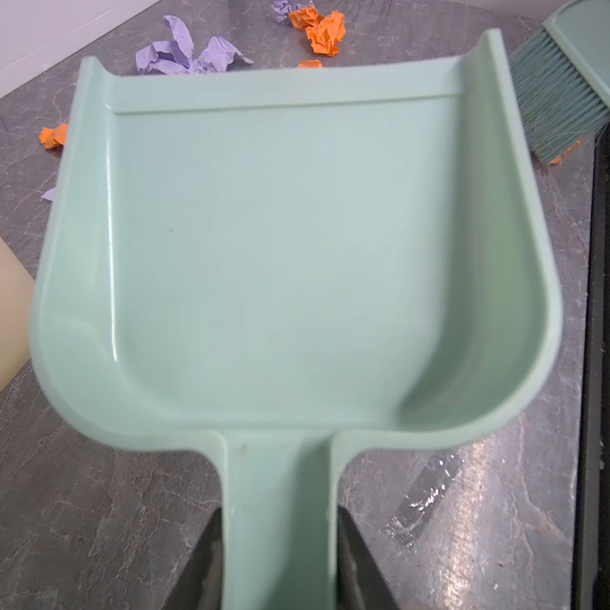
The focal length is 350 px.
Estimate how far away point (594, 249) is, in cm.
33.9
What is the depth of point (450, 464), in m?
0.240
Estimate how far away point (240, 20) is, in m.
0.585
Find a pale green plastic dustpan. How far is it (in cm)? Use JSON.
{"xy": [298, 296], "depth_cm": 12.0}
